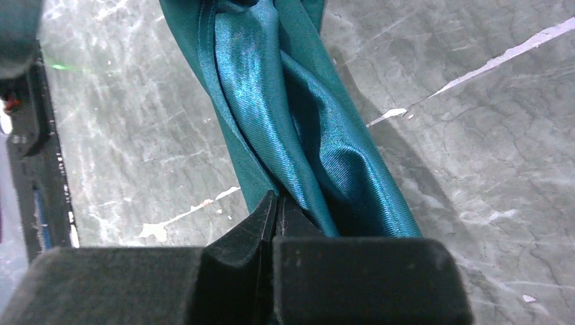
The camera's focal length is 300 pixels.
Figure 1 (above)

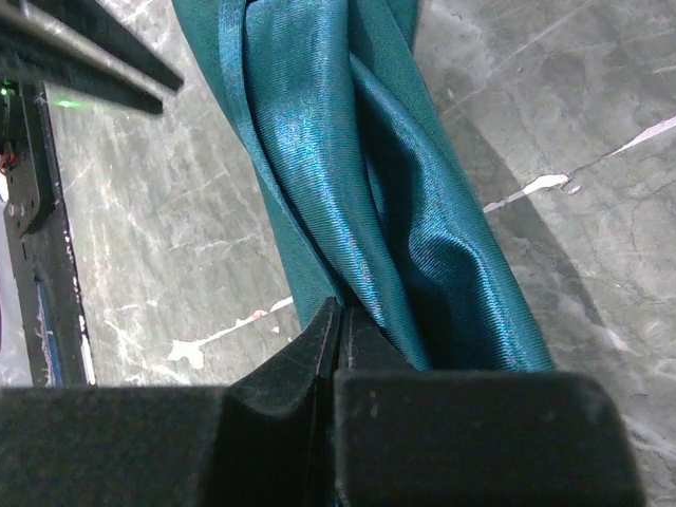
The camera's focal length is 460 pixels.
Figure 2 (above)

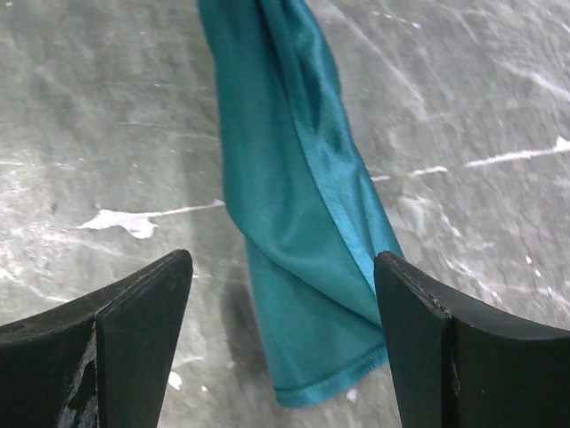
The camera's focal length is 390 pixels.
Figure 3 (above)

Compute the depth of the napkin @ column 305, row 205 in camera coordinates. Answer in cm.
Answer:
18.9 cm
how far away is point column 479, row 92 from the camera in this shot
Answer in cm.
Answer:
26.0 cm
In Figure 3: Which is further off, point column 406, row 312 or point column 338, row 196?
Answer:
point column 338, row 196
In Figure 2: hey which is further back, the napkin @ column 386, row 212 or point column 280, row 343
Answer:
point column 280, row 343
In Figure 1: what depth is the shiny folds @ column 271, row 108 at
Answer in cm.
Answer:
12.7 cm
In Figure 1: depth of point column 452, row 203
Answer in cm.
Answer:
11.8 cm
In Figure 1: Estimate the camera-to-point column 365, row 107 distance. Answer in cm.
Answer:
13.6 cm
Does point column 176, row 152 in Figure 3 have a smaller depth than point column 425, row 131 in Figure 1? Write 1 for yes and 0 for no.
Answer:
0
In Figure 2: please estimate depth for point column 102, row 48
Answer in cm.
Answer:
10.3 cm
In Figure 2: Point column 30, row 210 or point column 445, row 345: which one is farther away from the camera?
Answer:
point column 30, row 210
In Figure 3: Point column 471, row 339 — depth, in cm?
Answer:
6.7 cm
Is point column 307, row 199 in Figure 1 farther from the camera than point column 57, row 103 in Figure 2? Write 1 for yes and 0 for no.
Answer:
0
